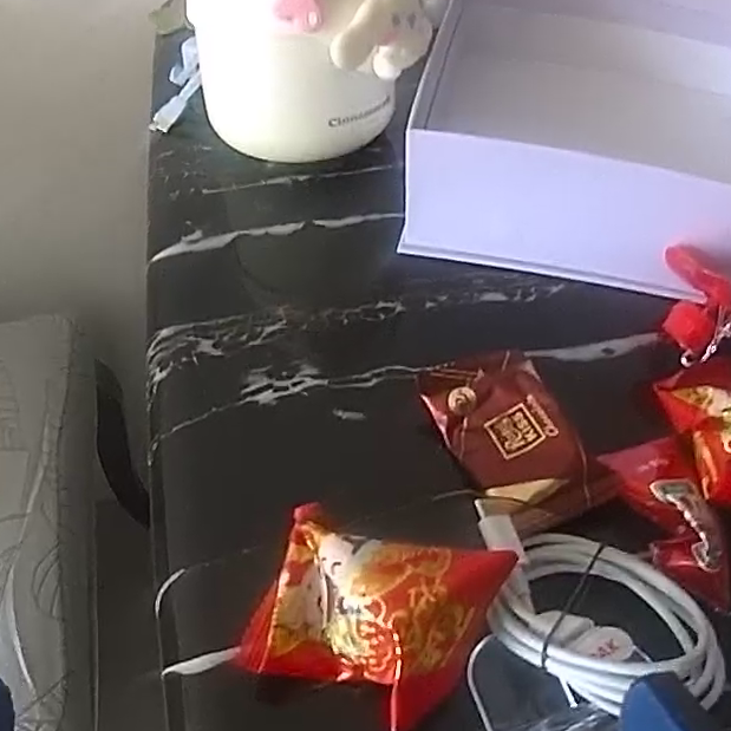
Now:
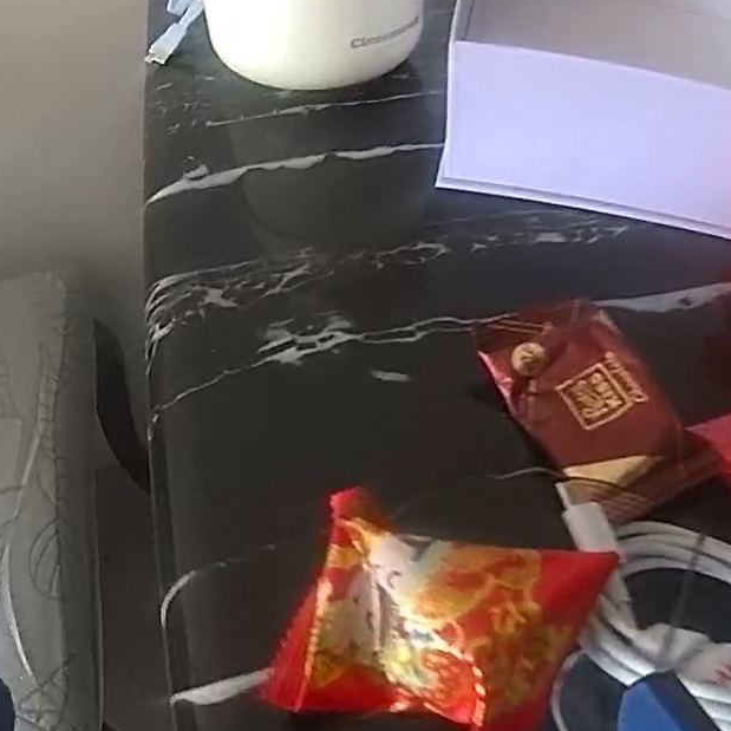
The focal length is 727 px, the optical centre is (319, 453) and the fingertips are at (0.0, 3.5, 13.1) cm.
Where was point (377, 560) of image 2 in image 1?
[324, 554]
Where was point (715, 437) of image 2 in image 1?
[618, 465]
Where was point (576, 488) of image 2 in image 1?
[492, 504]
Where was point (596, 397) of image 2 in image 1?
[517, 432]
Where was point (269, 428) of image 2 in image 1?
[248, 458]
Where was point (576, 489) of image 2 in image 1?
[492, 504]
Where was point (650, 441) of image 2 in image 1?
[559, 467]
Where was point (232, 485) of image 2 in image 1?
[216, 502]
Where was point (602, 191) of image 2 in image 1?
[541, 256]
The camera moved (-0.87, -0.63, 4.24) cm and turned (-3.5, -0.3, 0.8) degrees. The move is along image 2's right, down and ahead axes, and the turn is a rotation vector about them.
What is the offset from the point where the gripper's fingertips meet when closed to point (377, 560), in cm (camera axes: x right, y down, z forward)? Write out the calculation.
In image 1: (324, 554)
Lens distortion: small
With the camera's turn undone = (324, 554) rotated by (3.5, 0.3, -0.8) degrees = (329, 509)
Disparity in y = 509 - 560 = -51 px
Pixels from centre = 509 - 453 = 56 px
Depth = (focal length * move down - pixels from centre * move ahead) / disparity = (727 * (-0.63) - 56 * 4.24) / (-51) = (-458.01 - 237.44) / (-51) = -695.45 / (-51) = 13.6 cm
Right of the camera = (x - centre x) * depth / focal length = (377 - 319) * 13.6 / 727 = 1.1 cm
Down from the camera = (y - centre y) * depth / focal length = (560 - 453) * 13.6 / 727 = 2.0 cm
Offset = (right, down, depth) - fingertips = (1.1, 2.0, 13.6) - (0.0, 3.5, 13.1) = (1.1, -1.5, 0.5) cm
Between the fingers? maybe
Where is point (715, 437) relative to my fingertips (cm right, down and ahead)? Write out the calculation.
In image 1: (618, 465)
Lens distortion: too large to triangulate
Estimated depth ≈ 16.9 cm
Right of the camera ≈ 10.3 cm
Down from the camera ≈ -0.4 cm
Offset = (right, down, depth) - fingertips = (10.3, -0.4, 16.9) - (0.0, 3.5, 13.1) = (10.3, -3.9, 3.8) cm
Between the fingers? no
